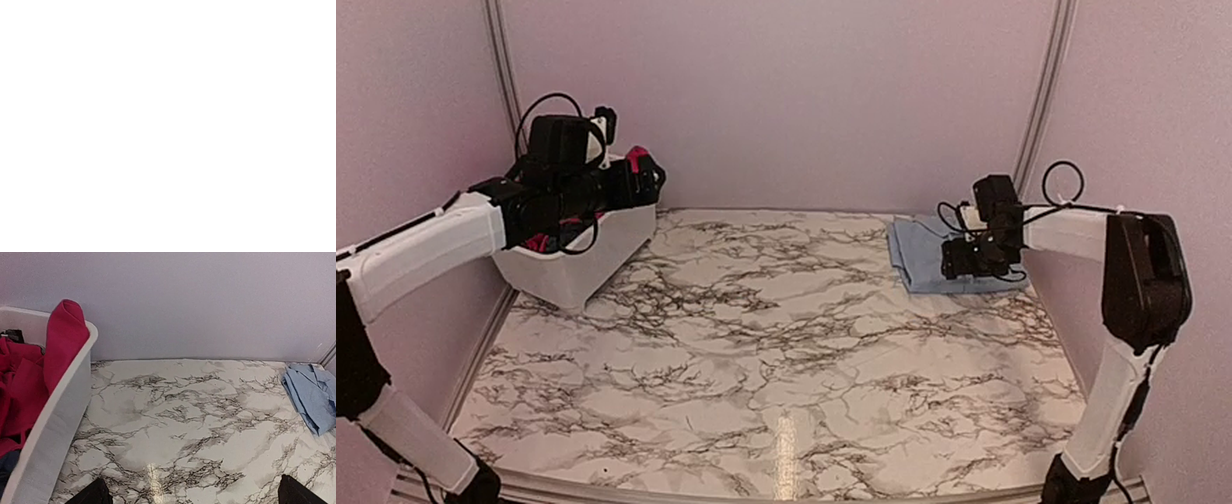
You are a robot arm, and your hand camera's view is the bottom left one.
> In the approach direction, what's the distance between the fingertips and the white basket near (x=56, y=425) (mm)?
About 115 millimetres
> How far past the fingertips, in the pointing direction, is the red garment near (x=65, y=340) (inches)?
About 7.3 inches
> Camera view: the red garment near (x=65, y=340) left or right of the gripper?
Left
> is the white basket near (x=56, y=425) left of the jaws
Yes
